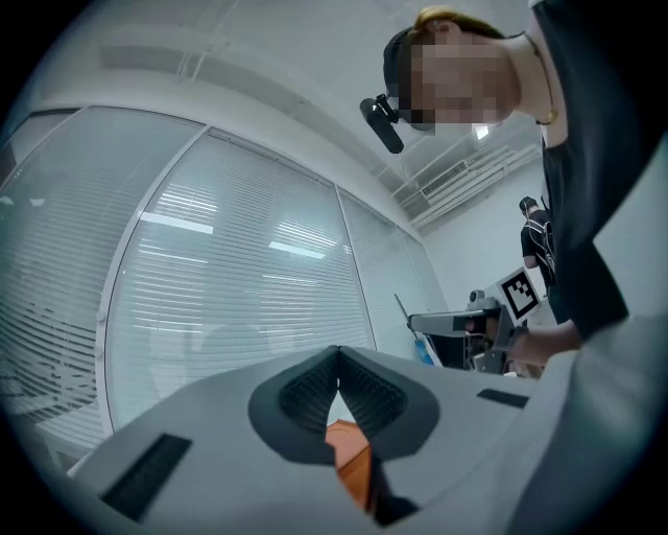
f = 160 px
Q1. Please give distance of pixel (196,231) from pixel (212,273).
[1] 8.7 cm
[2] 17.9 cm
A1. 2

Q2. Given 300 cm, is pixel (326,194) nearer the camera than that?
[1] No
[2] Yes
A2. 2

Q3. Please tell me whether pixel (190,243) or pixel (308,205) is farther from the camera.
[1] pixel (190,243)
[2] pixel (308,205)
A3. 2

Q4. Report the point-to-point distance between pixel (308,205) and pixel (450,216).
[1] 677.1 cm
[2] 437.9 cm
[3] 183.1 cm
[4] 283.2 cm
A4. 4

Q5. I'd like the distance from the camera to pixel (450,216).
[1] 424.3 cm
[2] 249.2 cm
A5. 2

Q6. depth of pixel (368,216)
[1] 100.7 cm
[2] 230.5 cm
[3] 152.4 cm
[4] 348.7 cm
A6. 3

